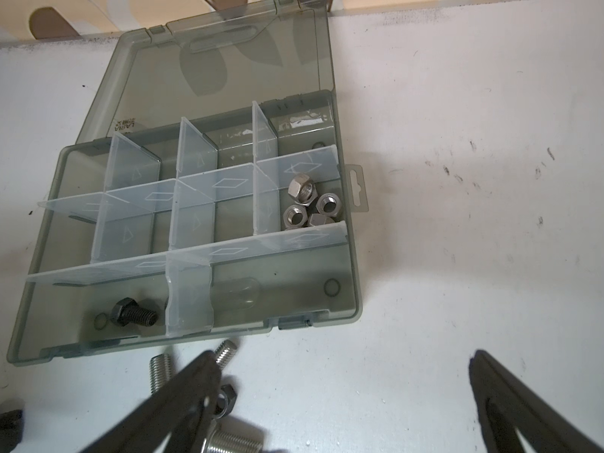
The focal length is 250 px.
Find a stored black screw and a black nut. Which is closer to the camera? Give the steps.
Stored black screw: pixel (128, 312), depth ≈ 24.5 cm
Black nut: pixel (228, 395), depth ≈ 21.7 cm
Depths: 21.7 < 24.5
Answer: black nut
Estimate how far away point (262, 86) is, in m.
0.324
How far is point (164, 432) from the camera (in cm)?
7.0
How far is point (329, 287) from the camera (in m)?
0.236
